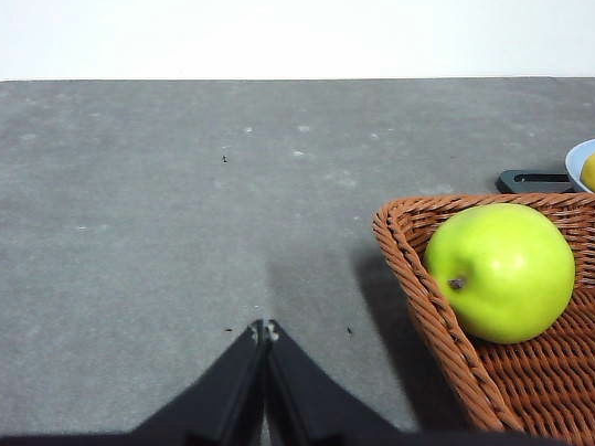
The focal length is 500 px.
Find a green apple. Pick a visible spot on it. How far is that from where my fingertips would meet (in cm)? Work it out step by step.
Where the fingertips would meet: at (264, 337), depth ~ 13.3 cm
Green apple: at (500, 262), depth ~ 24.1 cm
Ahead = object depth - fingertip depth = 24.1 - 13.3 = 10.8 cm
Right of the fingertips ~ 11.3 cm
Down from the fingertips ~ -1.4 cm
Distance = sqrt(ahead**2 + right**2 + down**2) = sqrt(10.8**2 + 11.3**2 + (-1.4)**2) = 15.7 cm
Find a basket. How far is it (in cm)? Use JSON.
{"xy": [544, 384], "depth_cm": 25.9}
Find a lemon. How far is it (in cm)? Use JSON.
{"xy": [591, 180], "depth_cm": 41.2}
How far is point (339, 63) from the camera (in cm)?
74.8
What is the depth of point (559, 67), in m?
0.788
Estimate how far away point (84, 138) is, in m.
0.546
